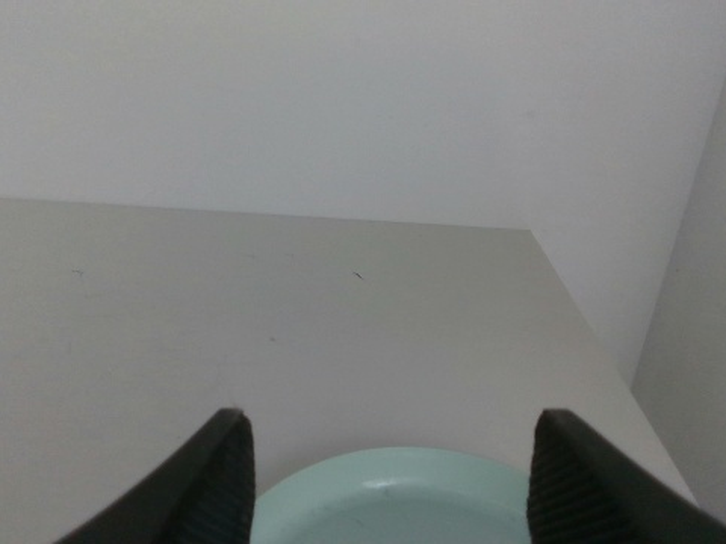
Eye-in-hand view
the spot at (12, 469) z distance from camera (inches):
13.0
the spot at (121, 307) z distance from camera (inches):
18.8
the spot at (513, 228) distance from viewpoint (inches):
26.4
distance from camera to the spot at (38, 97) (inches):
23.5
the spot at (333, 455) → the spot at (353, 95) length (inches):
13.8
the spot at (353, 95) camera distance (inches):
23.8
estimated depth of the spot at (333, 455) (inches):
14.2
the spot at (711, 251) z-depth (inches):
24.8
